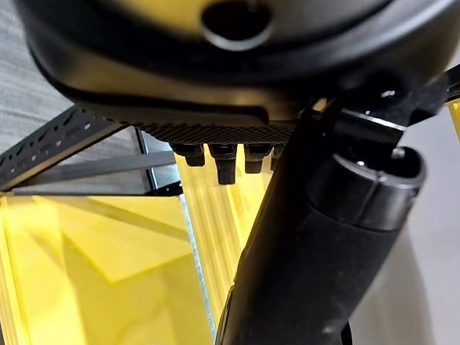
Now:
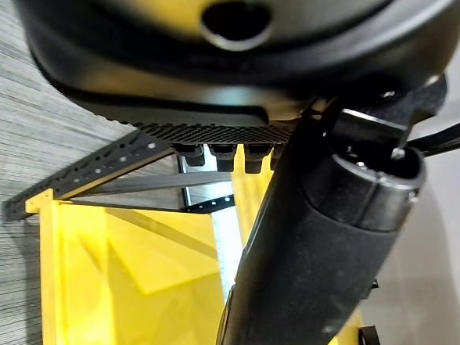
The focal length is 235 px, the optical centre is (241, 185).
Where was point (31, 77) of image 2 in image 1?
out of view
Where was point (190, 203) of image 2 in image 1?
[157, 186]
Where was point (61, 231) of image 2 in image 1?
[5, 227]
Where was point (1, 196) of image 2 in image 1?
out of view
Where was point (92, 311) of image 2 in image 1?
[53, 306]
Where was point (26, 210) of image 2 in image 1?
out of view
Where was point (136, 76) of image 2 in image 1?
on the gripper
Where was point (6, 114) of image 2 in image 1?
out of view
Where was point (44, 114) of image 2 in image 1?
out of view
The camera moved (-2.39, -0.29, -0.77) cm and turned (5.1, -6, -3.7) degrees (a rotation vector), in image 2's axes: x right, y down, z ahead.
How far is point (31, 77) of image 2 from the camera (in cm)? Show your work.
Match in image 1: out of view, so can't triangulate
Depth ≈ 60.2 cm
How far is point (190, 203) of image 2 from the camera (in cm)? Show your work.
Match in image 1: (157, 186)
Lens distortion: small
Corrected for the turn = (157, 186) rotated by (-5.1, 6, 3.7) degrees = (183, 202)
Shift in x = 183 − 190 = -7 px, too small to triangulate
Depth ≈ 90.8 cm
